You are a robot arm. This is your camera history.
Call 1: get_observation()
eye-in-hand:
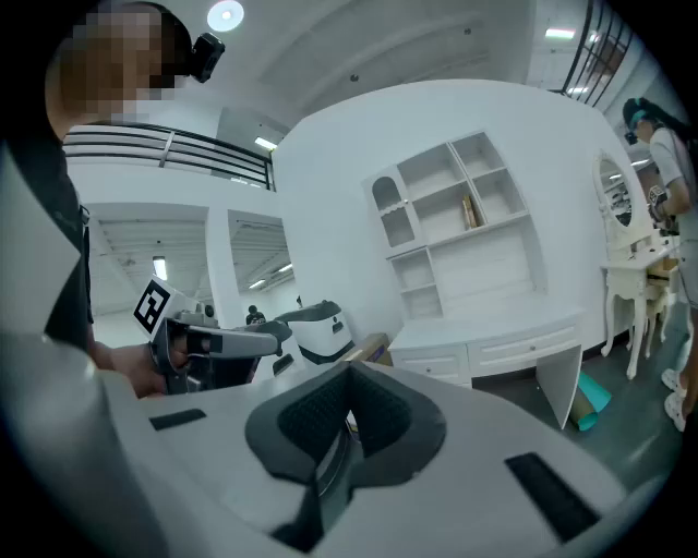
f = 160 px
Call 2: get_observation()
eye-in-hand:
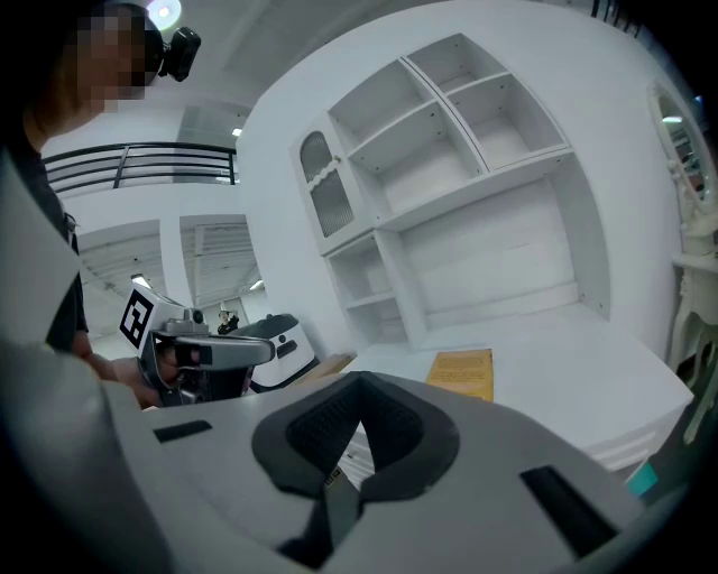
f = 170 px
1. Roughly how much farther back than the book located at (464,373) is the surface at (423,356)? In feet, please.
0.8 ft
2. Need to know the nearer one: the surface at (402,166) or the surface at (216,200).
The surface at (402,166)
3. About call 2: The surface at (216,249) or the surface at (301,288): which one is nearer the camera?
The surface at (301,288)
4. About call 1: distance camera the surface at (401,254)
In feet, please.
3.6 ft
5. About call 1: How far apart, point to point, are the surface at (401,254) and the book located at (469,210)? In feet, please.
1.8 ft
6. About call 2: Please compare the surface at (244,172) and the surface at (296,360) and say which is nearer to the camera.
The surface at (296,360)
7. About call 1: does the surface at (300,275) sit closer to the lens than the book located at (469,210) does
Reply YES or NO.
NO
